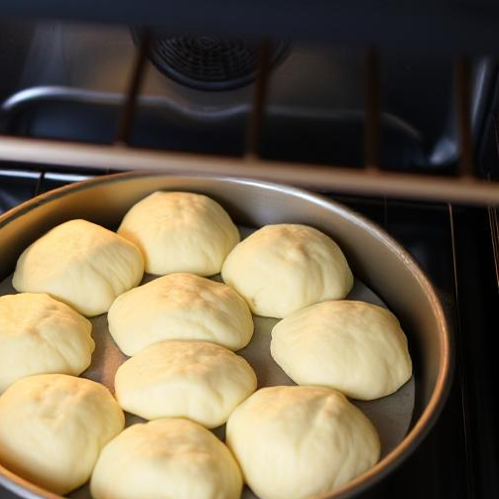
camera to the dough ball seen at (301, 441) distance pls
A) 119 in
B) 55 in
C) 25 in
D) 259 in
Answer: C
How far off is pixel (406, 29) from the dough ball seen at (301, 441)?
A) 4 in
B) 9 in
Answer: B
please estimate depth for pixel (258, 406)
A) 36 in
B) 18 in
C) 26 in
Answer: C
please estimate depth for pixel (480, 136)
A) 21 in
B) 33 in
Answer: B
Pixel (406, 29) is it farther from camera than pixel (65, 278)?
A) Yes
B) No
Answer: B
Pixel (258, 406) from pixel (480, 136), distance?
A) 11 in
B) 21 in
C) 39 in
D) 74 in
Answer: A
